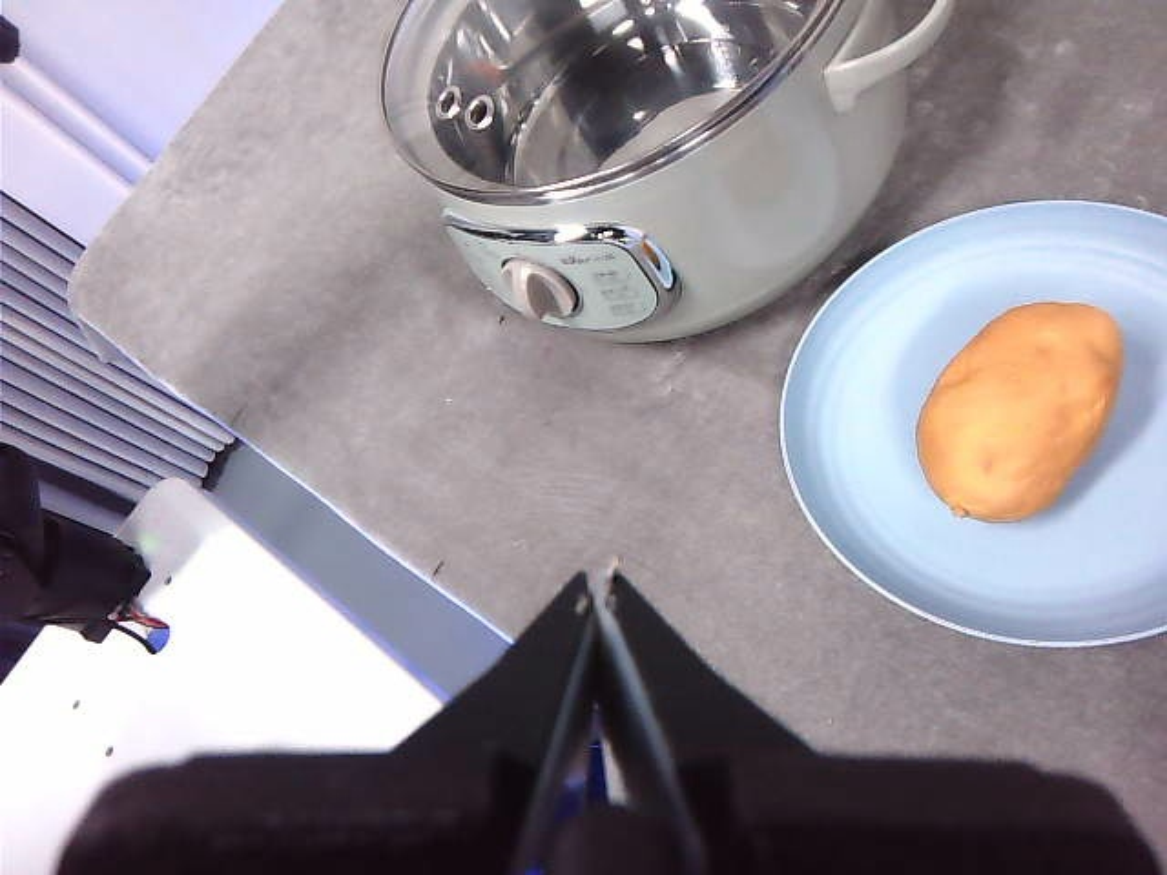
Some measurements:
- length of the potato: 3.7 in
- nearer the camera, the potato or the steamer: The potato
